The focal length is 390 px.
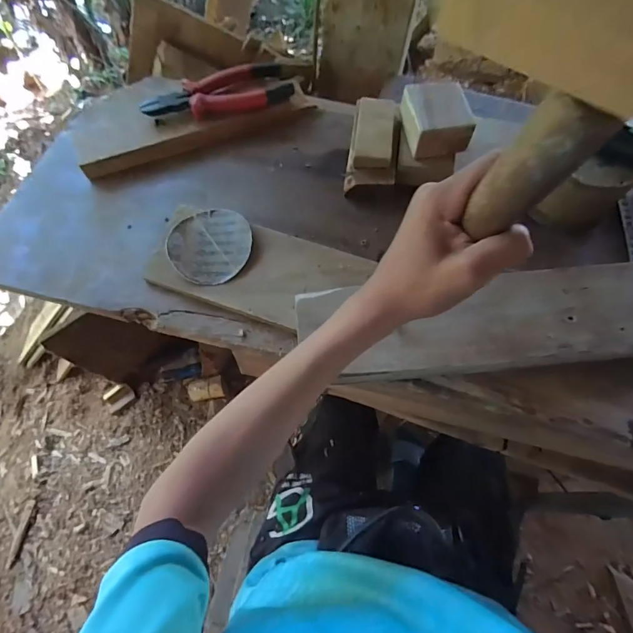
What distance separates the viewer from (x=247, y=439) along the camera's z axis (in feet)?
0.822

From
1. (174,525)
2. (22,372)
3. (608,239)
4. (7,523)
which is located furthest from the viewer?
(22,372)

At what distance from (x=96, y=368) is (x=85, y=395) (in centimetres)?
35.9

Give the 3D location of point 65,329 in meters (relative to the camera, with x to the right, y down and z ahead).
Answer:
(-0.500, 0.026, 0.786)

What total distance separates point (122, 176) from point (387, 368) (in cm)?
40.3

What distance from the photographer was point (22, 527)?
1055 mm

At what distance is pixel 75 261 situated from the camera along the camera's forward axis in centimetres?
44.1

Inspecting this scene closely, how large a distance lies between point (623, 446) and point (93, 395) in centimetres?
131.1

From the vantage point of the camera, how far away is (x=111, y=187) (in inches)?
19.01

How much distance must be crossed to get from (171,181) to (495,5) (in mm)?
439

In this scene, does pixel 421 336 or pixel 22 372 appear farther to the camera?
pixel 22 372

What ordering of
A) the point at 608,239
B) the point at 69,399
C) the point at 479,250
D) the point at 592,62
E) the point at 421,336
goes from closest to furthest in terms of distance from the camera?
the point at 592,62, the point at 479,250, the point at 421,336, the point at 608,239, the point at 69,399

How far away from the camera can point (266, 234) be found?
1.432 ft

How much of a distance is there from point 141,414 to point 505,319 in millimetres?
1062

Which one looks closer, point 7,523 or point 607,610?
point 607,610

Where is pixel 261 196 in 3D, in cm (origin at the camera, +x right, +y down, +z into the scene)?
(-6.6, -14.4, 47.3)

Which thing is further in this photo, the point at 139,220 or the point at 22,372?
the point at 22,372

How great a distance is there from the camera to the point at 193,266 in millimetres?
420

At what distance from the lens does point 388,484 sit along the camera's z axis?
1049mm

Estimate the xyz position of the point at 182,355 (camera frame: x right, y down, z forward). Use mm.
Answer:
(-414, 121, 1221)

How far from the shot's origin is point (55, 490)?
3.581ft

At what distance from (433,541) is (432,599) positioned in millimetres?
102

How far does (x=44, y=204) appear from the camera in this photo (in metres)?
0.468
